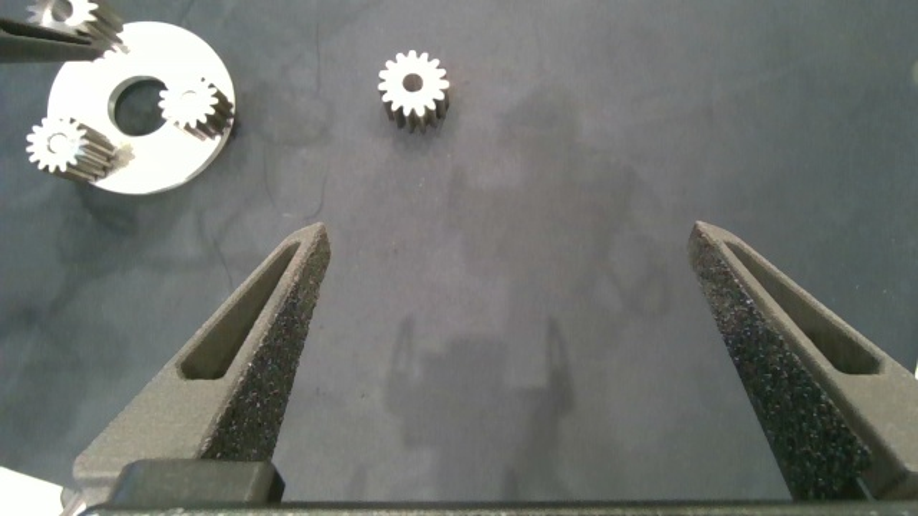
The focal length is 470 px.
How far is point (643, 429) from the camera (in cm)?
32.8
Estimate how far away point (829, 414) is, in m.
0.075
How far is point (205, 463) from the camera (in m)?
0.064
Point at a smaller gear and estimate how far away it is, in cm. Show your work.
Pixel: (412, 85)
Edge pixels: (383, 101), (447, 80)
Size in pixels = sqrt((447 - 383)^2 + (101 - 80)^2) = 67 px
Real size ≈ 4.8 cm
Distance = focal length * real size / size in pixels = 470 * 4.8 / 67 = 33.7 cm
